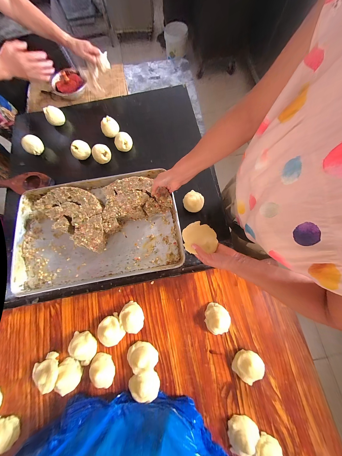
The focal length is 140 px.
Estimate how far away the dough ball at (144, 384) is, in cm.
42.5
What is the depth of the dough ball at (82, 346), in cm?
44.9
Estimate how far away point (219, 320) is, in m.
0.438
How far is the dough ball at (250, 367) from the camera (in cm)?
42.7
